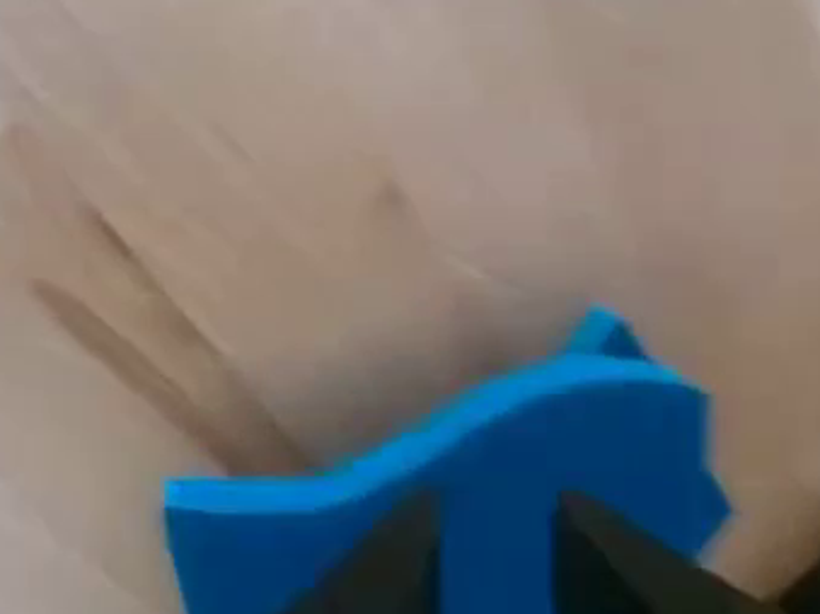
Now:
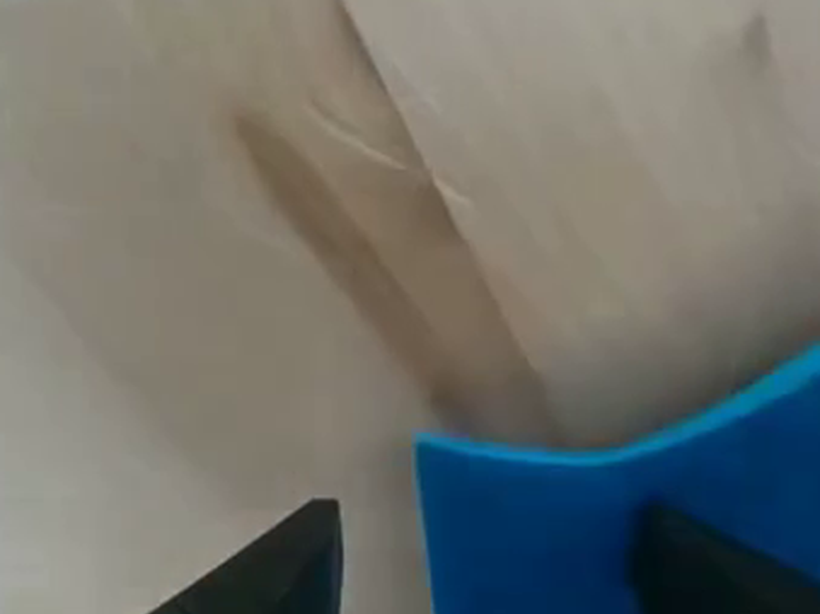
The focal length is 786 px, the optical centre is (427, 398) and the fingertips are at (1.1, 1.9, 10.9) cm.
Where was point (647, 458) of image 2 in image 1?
[341, 490]
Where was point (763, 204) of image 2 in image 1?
[425, 289]
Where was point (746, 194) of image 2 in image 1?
[410, 285]
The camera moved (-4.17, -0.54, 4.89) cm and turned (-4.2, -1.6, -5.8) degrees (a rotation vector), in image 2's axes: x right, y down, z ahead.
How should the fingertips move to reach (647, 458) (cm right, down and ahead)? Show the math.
In image 1: (341, 490)
Lens distortion: small
With the camera's turn undone = (341, 490) rotated by (4.2, 1.6, 5.8) degrees = (358, 424)
Shift in x = 358 - 647 = -289 px
Pixels from centre = 358 - 427 = -69 px
Depth = (focal length * move right - pixels from centre * move ahead) / shift = (786 * (-4.17) - (-69) * 4.89) / (-289) = (-3277.62 - (-337.41)) / (-289) = -2940.21 / (-289) = 10.2 cm
Right of the camera = (x - centre x) * depth / focal length = (647 - 427) * 10.2 / 786 = 2.9 cm
Down from the camera = (y - centre y) * depth / focal length = (458 - 398) * 10.2 / 786 = 0.8 cm
Offset = (right, down, depth) - fingertips = (2.9, 0.8, 10.2) - (1.1, 1.9, 10.9) = (1.8, -1.1, -0.7) cm
Would closing now pinch that exact spot? maybe
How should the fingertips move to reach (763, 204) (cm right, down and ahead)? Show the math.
In image 1: (425, 289)
Lens distortion: small
With the camera's turn undone = (425, 289) rotated by (4.2, 1.6, 5.8) degrees = (461, 231)
Shift in x = 461 - 763 = -302 px
Pixels from centre = 461 - 427 = 34 px
Depth = (focal length * move right - pixels from centre * move ahead) / shift = (786 * (-4.17) - 34 * 4.89) / (-302) = (-3277.62 - 166.26) / (-302) = -3443.88 / (-302) = 11.4 cm
Right of the camera = (x - centre x) * depth / focal length = (763 - 427) * 11.4 / 786 = 4.9 cm
Down from the camera = (y - centre y) * depth / focal length = (204 - 398) * 11.4 / 786 = -2.8 cm
Offset = (right, down, depth) - fingertips = (4.9, -2.8, 11.4) - (1.1, 1.9, 10.9) = (3.8, -4.7, 0.5) cm
Would closing now pinch that exact spot? no
